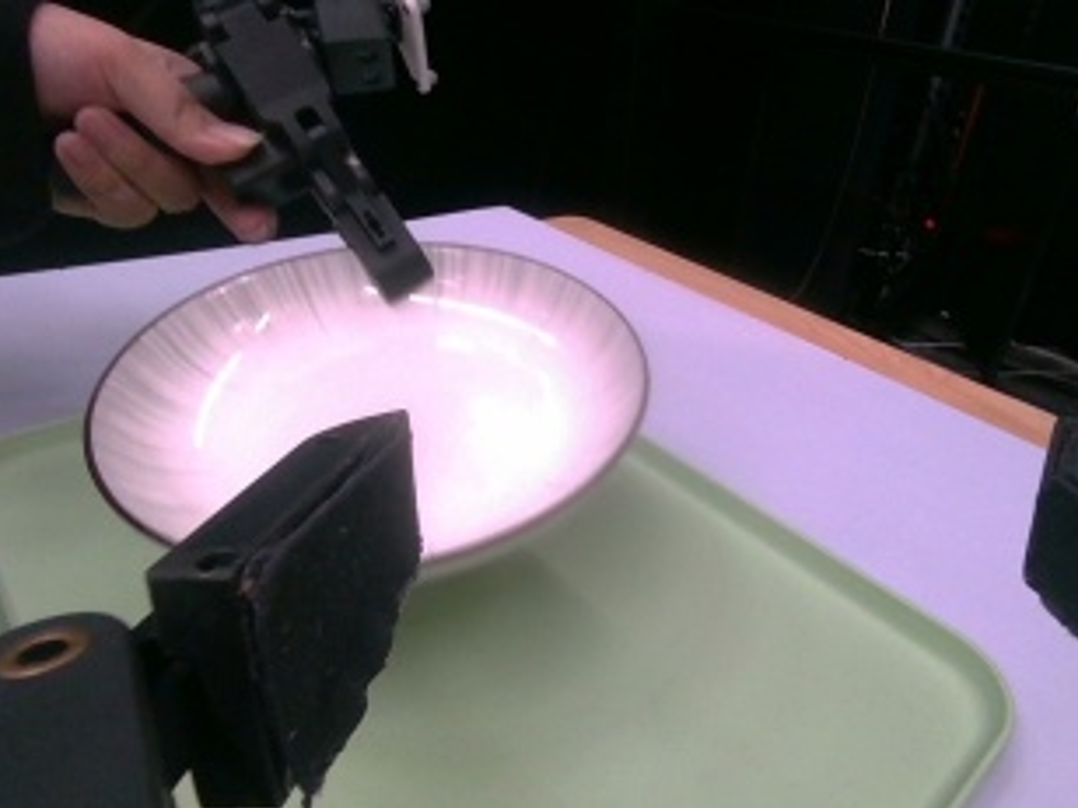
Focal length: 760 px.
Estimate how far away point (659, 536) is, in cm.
34.7
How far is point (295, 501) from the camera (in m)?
0.072
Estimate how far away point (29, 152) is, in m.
0.298
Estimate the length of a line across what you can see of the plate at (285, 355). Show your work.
True size ≈ 18.5 cm
Opposite edges: (89, 405), (642, 405)
Size in the image = 642 − 89 = 553 px
